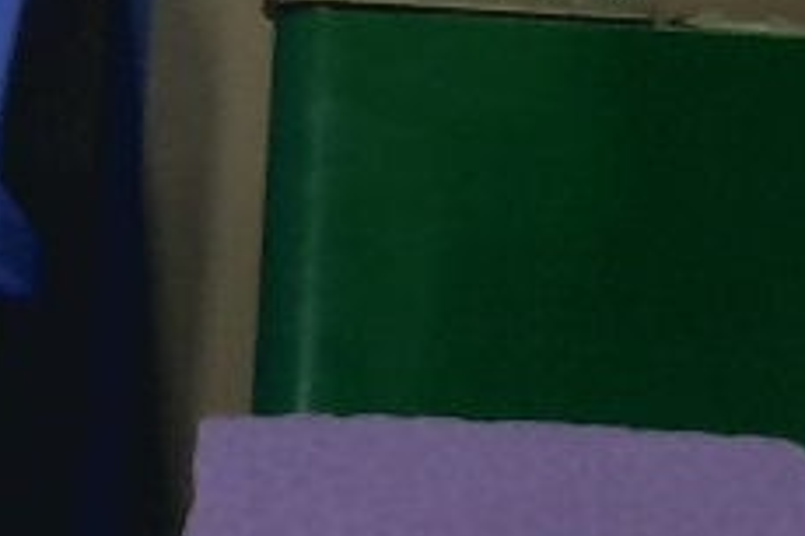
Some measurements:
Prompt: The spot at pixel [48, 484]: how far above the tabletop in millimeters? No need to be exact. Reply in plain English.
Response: It's 0 mm up.

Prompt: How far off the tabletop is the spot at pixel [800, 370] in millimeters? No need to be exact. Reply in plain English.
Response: It's 72 mm up.

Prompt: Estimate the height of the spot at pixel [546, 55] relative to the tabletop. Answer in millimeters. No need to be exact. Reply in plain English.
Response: Its height is 72 mm.

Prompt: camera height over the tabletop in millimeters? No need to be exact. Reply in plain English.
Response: It's 394 mm up.

